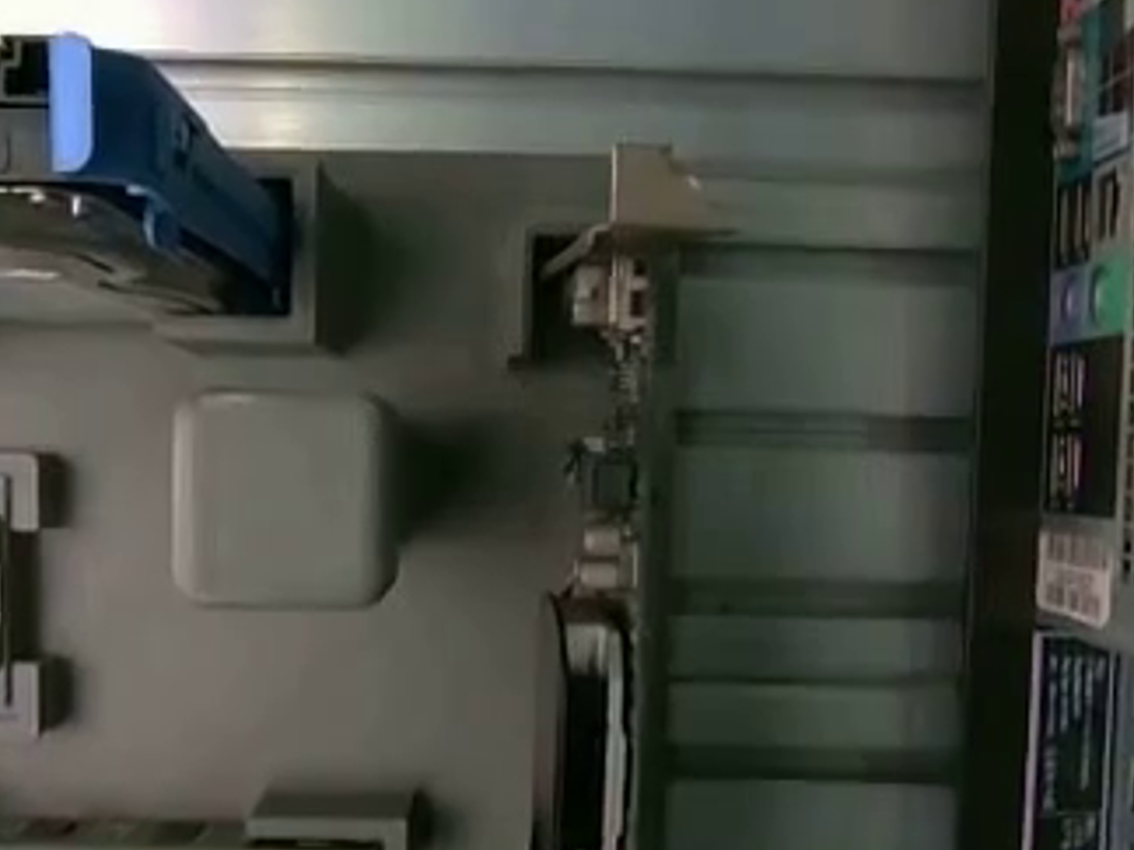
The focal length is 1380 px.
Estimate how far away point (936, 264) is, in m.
0.322
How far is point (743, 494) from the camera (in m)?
0.327
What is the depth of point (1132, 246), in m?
0.269
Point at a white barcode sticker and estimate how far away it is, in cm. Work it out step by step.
Location: (1072, 561)
Edges: (1071, 618), (1079, 535)
Size in the image = √((1079 − 1071)² + (618 − 535)²) = 83 px
Physical size ≈ 1.8 cm
Depth = focal length × physical size ÷ size in the image = 1380 × 1.8 ÷ 83 = 29.9 cm
